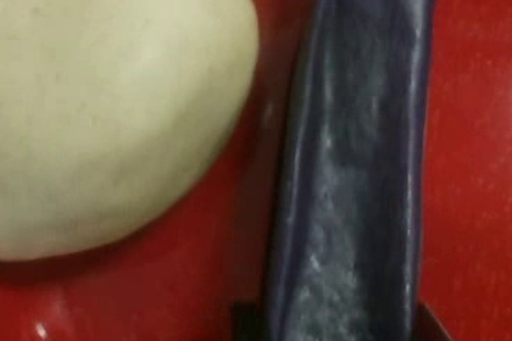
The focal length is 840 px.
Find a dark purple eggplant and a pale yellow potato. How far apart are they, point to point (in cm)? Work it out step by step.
Dark purple eggplant: pixel (345, 252), depth ≈ 17.3 cm
Pale yellow potato: pixel (95, 49), depth ≈ 17.8 cm
Difference across the image ≈ 6.7 cm
Depth difference = 17.8 - 17.3 = 0.5 cm
Straight-line distance = √(difference across the image² + depth difference²) = √(6.7² + 0.5²) = 6.7 cm
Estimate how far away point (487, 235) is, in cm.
22.4
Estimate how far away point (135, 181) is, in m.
0.19
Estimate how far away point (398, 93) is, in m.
0.18
